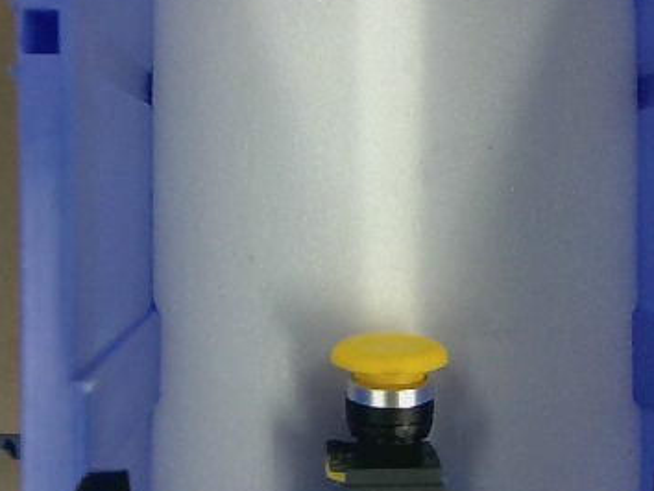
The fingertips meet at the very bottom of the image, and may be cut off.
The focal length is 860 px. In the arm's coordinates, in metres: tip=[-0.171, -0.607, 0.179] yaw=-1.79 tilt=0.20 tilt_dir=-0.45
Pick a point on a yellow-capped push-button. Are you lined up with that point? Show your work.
Yellow-capped push-button: at (388, 362)
Where the gripper would land: (347, 386)
Gap right in the image ≈ 0.014 m
Gap up in the image ≈ 0.008 m
Image right, in the arm's axes = (cos(yaw), sin(yaw)) = (cos(-1.79), sin(-1.79)) = (-0.217, -0.976)
Image up, in the arm's axes = (-sin(yaw), cos(yaw)) = (0.976, -0.217)
Move = gap right * image right + gap up * image up = 0.014 * (-0.217, -0.976) + 0.008 * (0.976, -0.217) = (0.005, -0.015) m
Goal = tip + move = (-0.171, -0.607) + (0.005, -0.015) = (-0.166, -0.622) m
Distance to move = sqrt(0.005^2 + (-0.015)^2) = 0.016 m
Lined up (within 0.02 m)? 0.016 < 0.02, so yes
